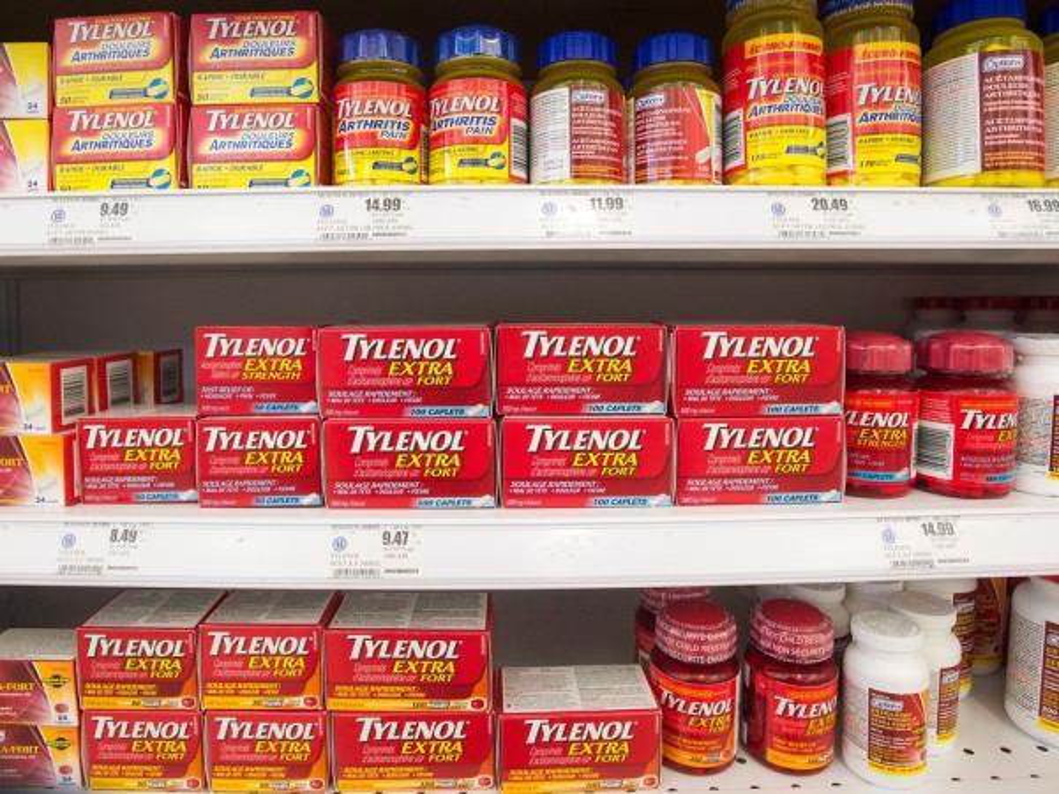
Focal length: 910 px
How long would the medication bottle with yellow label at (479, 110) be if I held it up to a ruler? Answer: Estimated 4.0 inches.
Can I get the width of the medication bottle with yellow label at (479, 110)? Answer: I'd estimate 2.4 inches.
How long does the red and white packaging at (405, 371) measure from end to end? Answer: Somewhere around 4.4 inches.
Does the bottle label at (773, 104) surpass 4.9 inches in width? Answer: No.
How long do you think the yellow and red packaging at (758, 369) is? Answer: It's about 4.5 inches long.
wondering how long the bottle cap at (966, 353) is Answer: Maybe 2.5 inches.
